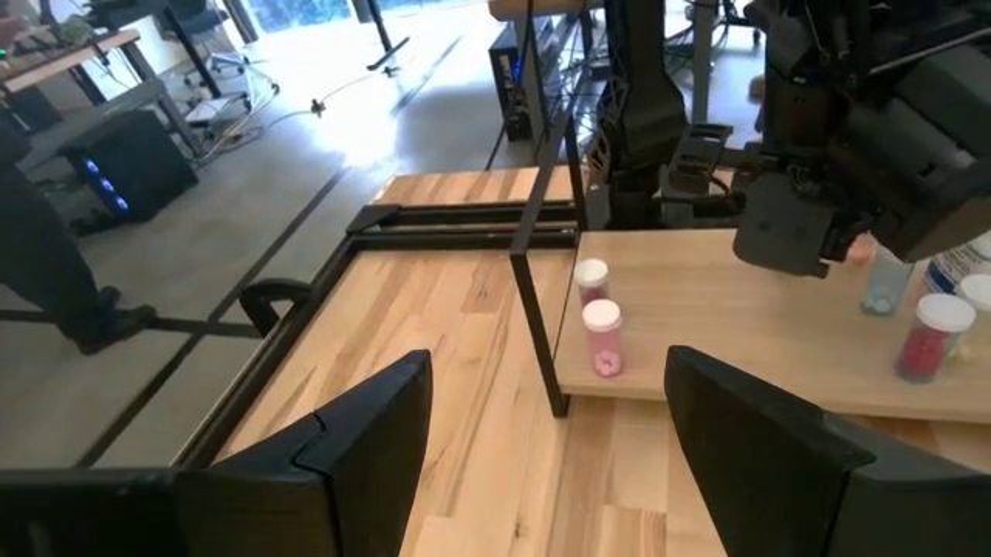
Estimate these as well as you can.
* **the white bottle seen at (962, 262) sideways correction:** Right by 31.0 cm
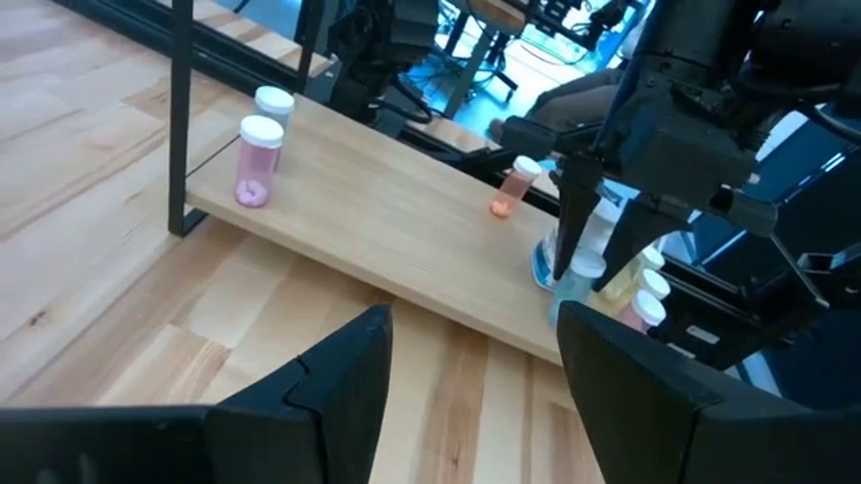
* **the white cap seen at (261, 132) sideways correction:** Left by 12.1 cm
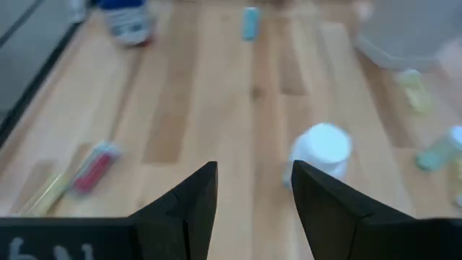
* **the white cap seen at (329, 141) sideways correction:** Right by 7.2 cm
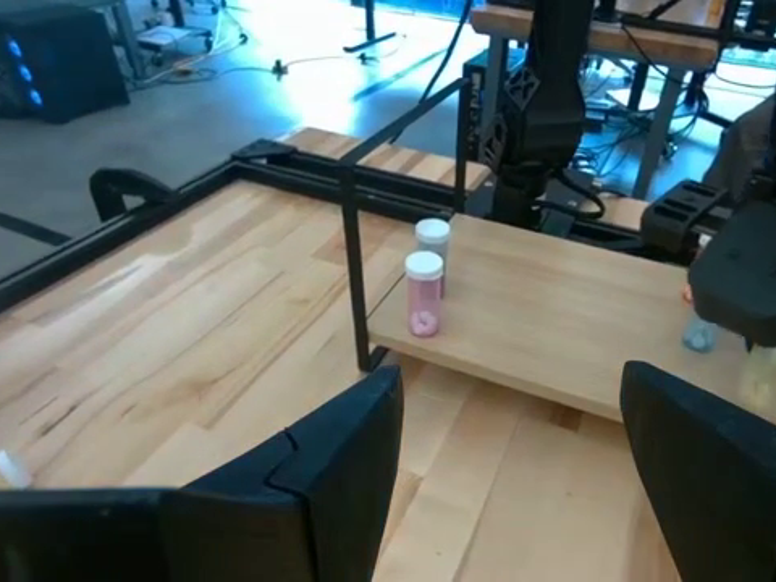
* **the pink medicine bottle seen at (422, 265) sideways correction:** Left by 3.9 cm
